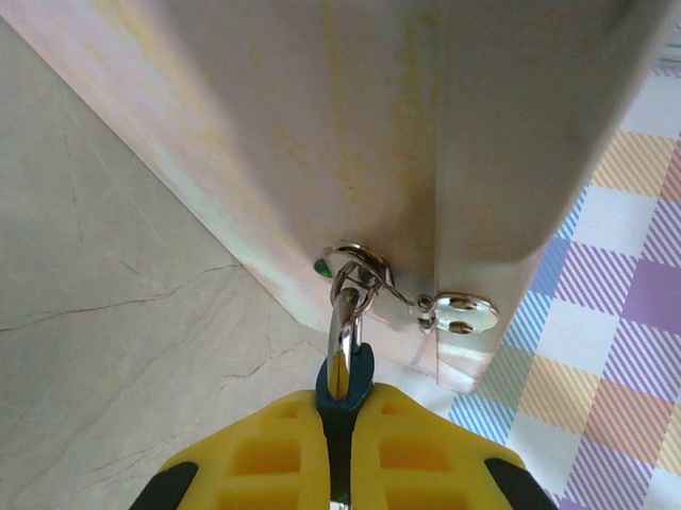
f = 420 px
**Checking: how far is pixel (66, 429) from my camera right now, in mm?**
about 98 mm

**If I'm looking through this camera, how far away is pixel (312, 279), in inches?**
about 4.6 in

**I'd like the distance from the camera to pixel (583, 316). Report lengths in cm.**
about 59.6 cm

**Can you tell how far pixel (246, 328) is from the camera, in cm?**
about 16.0 cm

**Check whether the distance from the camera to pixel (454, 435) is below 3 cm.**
no

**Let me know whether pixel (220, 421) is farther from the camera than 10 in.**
no

